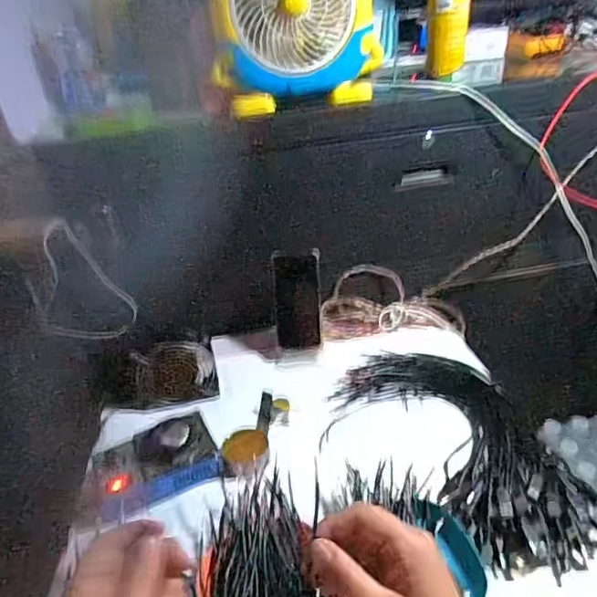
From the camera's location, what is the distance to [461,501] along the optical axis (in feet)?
1.901

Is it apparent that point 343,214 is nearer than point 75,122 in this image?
No

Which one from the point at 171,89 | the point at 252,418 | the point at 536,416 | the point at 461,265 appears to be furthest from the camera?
the point at 536,416

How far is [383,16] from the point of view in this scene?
87.6 centimetres

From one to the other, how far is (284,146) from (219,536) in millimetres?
587

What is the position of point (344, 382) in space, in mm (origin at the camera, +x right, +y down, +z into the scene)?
(72, 130, 799)

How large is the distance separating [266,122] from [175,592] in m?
0.675

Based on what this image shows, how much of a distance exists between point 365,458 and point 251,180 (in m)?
0.477

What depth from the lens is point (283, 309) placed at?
88.0 cm

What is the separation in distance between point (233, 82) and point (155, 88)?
15.0 cm

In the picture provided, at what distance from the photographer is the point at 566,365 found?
3.411 ft

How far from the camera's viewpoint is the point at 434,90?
2.661 ft

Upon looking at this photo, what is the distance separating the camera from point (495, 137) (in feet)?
2.730

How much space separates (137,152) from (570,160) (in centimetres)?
77.0

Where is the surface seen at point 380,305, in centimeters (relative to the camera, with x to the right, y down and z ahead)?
(14.9, 1.3, 93.6)

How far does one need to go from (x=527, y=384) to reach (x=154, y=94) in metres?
0.884

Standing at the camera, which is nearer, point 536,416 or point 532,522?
point 532,522

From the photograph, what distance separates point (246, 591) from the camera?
51.5 cm

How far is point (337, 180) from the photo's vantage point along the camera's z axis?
87.5 cm

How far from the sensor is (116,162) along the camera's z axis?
82.1cm

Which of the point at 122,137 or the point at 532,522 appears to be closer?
the point at 532,522

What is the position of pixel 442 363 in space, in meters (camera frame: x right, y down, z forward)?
(0.231, 0.105, 0.824)

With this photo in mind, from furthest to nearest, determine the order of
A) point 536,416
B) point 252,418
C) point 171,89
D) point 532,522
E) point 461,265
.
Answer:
point 536,416 → point 461,265 → point 171,89 → point 252,418 → point 532,522
